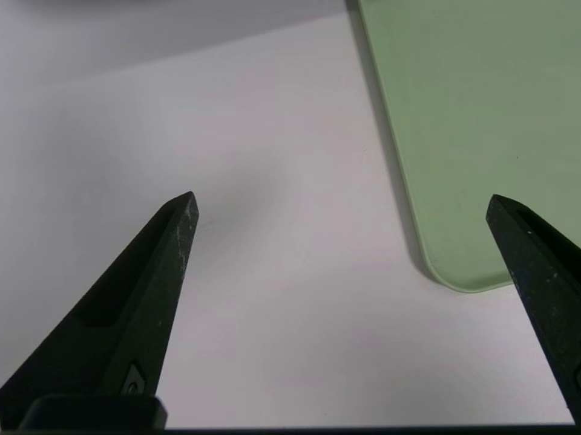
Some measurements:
Measured from the camera, the farther of the tray at 531,121 and pixel 74,369 is the tray at 531,121.
The distance from the camera to pixel 115,92 is 0.302 m.
Measured from the camera, pixel 13,190 is 0.303 m away.
The image puts pixel 428,325 at a depth of 0.280 m.
